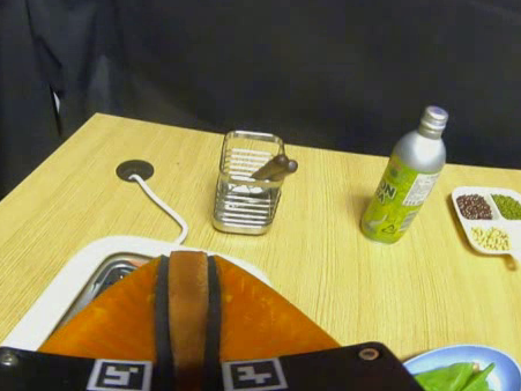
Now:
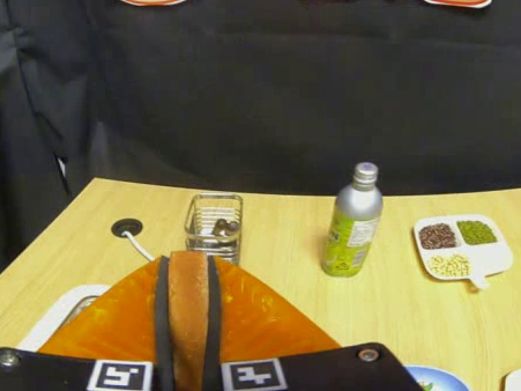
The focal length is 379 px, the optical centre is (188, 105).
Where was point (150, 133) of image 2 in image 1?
[161, 72]
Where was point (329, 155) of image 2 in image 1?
[361, 110]
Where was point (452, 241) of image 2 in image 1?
[488, 213]
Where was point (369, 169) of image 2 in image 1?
[439, 113]
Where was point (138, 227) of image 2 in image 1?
[148, 170]
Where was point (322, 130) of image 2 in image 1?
[356, 82]
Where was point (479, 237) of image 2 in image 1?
[514, 213]
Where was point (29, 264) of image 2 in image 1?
[16, 208]
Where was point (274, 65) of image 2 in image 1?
[315, 5]
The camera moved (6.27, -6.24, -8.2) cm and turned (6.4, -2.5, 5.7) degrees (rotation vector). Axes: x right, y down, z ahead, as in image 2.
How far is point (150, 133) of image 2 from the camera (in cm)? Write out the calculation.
Same point in image 1: (161, 72)
Lens distortion: too large to triangulate
Depth ~ 88.2 cm
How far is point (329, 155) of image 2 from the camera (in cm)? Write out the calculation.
Same point in image 1: (361, 110)
Lens distortion: too large to triangulate
Depth ~ 70.7 cm
